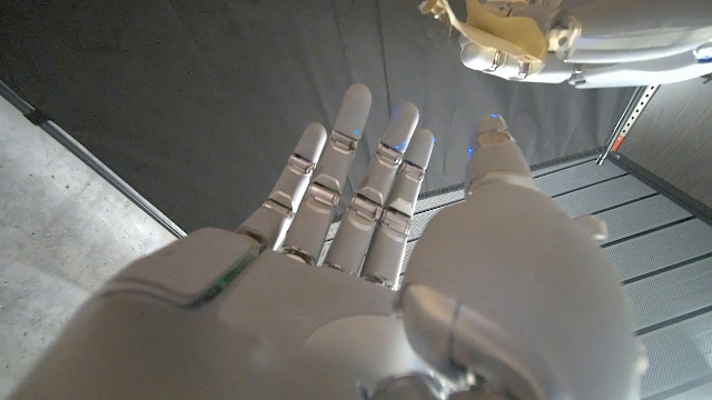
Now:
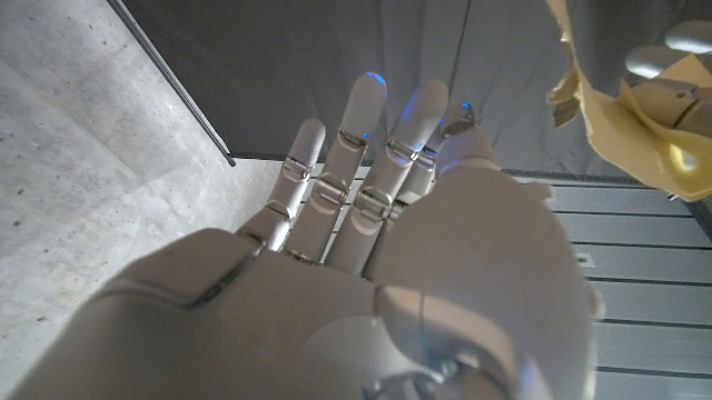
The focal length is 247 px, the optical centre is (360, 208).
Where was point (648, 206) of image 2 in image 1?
[589, 176]
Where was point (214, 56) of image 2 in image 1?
[178, 167]
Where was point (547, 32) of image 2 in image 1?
[451, 72]
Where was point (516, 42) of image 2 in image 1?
[431, 85]
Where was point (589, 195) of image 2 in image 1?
[540, 183]
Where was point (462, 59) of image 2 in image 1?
[394, 109]
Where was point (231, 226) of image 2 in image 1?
hidden
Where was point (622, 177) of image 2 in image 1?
[555, 159]
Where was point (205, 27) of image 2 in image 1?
[166, 146]
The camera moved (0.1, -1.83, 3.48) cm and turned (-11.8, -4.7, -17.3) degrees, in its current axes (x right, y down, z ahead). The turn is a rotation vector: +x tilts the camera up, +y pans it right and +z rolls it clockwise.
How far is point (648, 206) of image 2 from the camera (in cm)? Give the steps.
In image 1: (589, 176)
Lens distortion: small
Corrected for the turn = (589, 176) rotated by (11.8, 4.7, 17.3) degrees = (642, 200)
Shift in x = 642 − 648 = -6 px, too small to triangulate
Depth by eye ≈ 140.3 cm
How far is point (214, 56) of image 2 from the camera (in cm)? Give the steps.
In image 1: (178, 167)
Lens distortion: small, but non-square pixels can throw off triangulation
Depth by eye ≈ 63.5 cm
